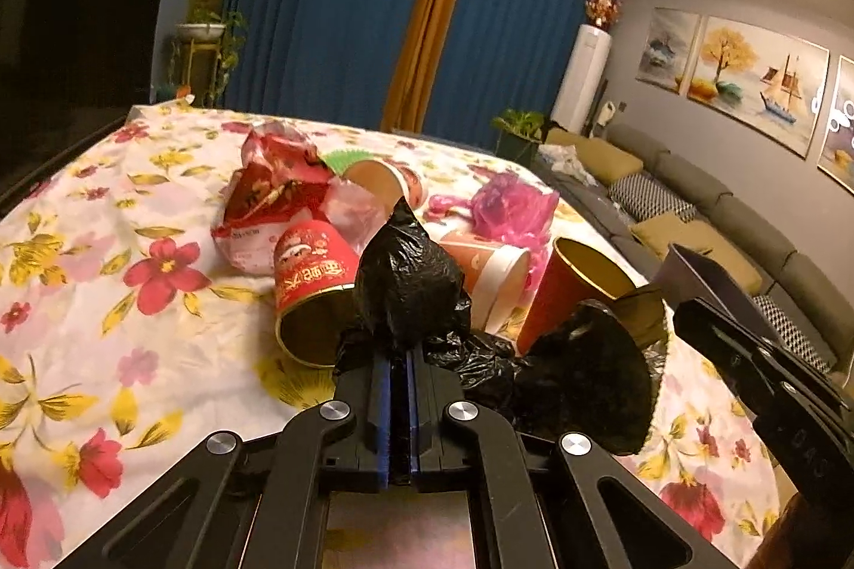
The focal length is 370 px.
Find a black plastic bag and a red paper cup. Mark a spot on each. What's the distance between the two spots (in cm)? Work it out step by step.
Black plastic bag: at (407, 293), depth ≈ 10.6 cm
Red paper cup: at (314, 263), depth ≈ 19.5 cm
Gap across the image ≈ 4.9 cm
Depth gap = 19.5 - 10.6 = 8.9 cm
Total distance = √(gap across the image² + depth gap²) = √(4.9² + 8.9²) = 10.2 cm
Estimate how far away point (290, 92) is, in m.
2.939
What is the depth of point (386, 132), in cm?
328.3
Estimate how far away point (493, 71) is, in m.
3.057
